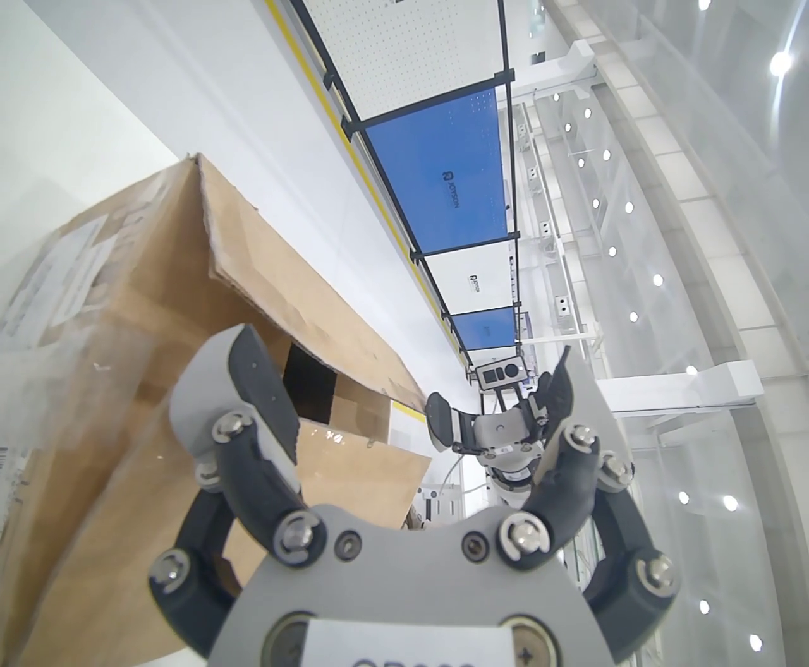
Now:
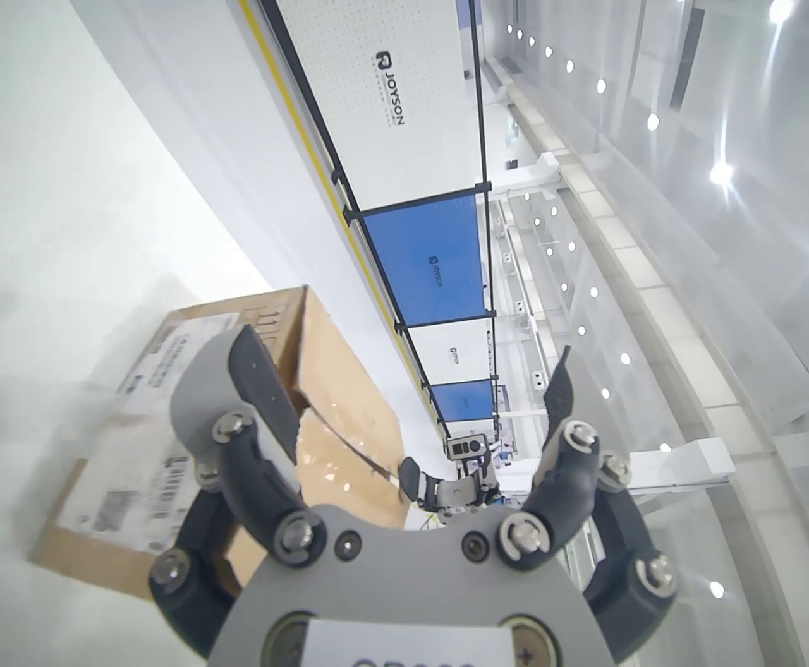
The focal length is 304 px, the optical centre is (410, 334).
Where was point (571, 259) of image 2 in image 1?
[605, 170]
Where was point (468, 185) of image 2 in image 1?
[486, 76]
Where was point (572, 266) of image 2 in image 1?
[607, 178]
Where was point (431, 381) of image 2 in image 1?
[451, 311]
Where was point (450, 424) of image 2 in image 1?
[472, 353]
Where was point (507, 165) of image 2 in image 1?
[532, 59]
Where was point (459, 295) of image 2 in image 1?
[479, 217]
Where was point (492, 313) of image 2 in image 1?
[515, 235]
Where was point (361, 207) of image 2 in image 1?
[362, 116]
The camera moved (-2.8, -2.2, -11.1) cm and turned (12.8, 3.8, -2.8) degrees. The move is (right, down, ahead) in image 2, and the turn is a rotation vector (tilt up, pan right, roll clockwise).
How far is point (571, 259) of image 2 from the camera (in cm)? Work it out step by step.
Same point in image 1: (605, 170)
Lens distortion: small
With the camera's turn undone = (605, 170) rotated by (-12.8, -3.8, 2.8) degrees = (569, 261)
Disparity in x = 569 - 571 = -2 px, too small to triangulate
Estimated depth ≈ 570.7 cm
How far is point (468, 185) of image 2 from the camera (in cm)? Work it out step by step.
Same point in image 1: (486, 76)
Lens distortion: too large to triangulate
Estimated depth ≈ 236.7 cm
